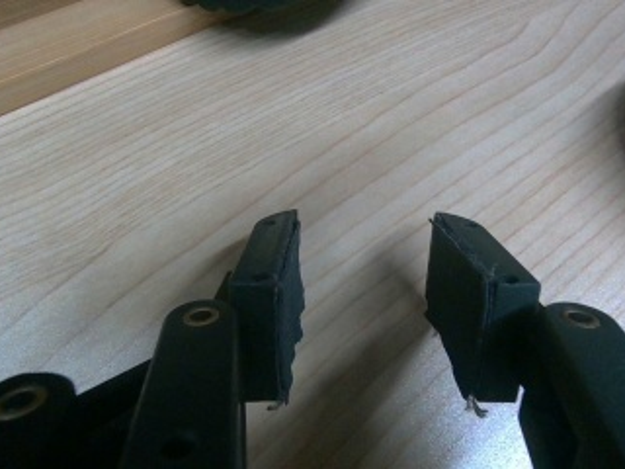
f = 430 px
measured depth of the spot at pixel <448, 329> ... 3 in
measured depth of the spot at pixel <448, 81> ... 6 in
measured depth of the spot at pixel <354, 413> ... 4 in
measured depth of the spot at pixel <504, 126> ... 5 in
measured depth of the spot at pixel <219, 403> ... 2 in
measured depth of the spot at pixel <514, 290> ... 3 in
